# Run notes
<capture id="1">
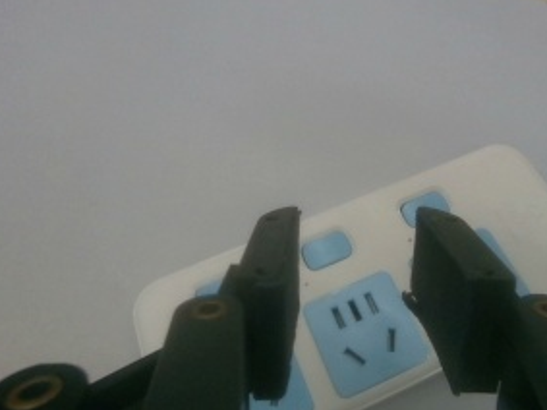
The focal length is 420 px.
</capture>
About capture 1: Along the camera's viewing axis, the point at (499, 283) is 0.067 metres out.
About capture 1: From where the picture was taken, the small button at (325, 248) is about 0.159 metres away.
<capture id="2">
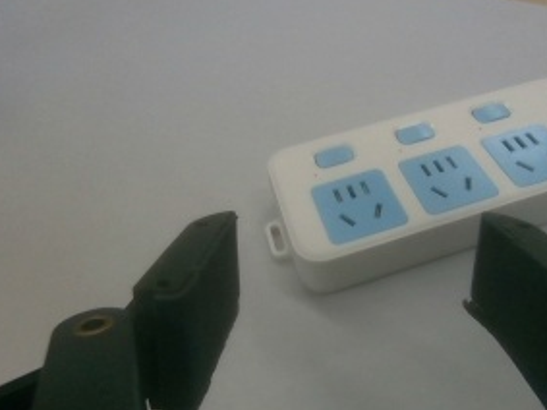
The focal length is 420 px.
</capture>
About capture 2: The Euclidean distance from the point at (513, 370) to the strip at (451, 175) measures 0.084 metres.
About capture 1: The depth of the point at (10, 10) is 0.297 metres.
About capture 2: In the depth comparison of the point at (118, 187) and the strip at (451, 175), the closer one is the strip at (451, 175).
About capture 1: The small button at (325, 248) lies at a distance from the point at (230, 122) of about 0.103 metres.
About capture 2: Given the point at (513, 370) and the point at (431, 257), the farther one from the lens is the point at (431, 257).
